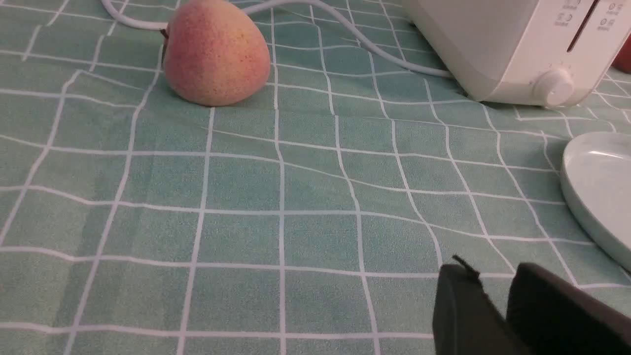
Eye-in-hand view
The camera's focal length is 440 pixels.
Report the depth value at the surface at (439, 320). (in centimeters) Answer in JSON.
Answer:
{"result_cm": 11.2}
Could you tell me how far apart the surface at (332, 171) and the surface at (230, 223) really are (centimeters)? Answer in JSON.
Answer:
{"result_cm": 8.8}
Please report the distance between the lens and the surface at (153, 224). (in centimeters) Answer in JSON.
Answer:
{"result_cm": 24.7}
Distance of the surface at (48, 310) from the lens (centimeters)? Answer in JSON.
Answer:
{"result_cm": 20.2}
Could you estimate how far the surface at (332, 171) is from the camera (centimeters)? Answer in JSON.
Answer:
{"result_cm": 31.3}
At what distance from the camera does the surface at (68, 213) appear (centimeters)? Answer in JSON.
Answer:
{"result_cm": 24.0}
